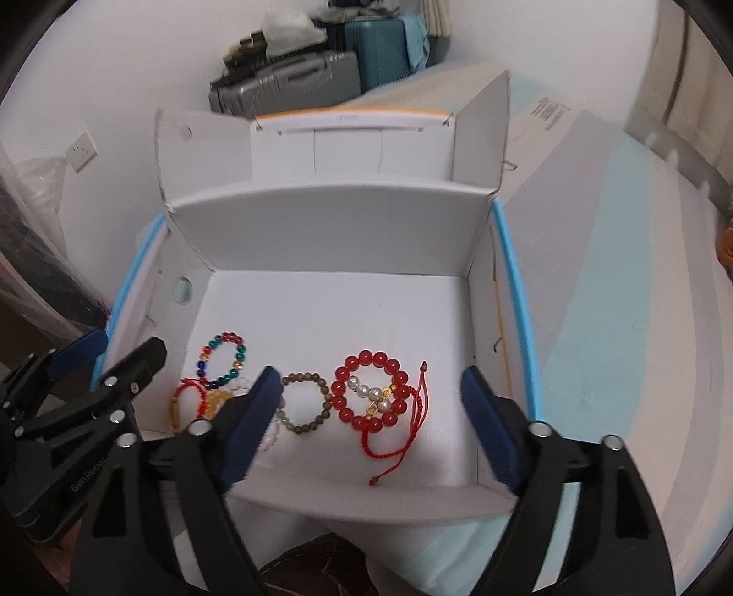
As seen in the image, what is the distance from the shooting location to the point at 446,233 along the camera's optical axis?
258mm

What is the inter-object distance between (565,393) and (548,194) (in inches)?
14.12

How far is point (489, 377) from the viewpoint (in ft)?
0.700

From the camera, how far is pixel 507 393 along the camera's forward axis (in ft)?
0.549

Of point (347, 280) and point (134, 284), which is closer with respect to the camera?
point (134, 284)

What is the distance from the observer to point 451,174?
41.2cm

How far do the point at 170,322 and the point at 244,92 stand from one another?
0.610 meters

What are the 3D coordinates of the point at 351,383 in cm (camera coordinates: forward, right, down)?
(25.1, -2.0, 7.7)

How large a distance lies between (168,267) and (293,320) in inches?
6.23

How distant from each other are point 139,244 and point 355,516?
646 millimetres

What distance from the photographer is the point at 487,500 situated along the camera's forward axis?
135 mm

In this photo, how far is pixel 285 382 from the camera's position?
0.844 feet

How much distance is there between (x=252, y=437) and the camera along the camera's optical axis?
7.9 centimetres

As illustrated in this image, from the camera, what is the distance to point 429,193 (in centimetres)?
22.1

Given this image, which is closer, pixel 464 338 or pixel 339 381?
pixel 339 381

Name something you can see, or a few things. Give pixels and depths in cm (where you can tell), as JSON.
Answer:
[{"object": "brown bracelet", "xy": [305, 404]}, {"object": "box", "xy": [339, 312], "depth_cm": 29.8}]

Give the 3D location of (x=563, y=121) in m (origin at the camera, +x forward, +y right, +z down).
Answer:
(0.600, 0.593, -0.555)

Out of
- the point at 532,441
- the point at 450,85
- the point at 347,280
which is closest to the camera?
the point at 532,441
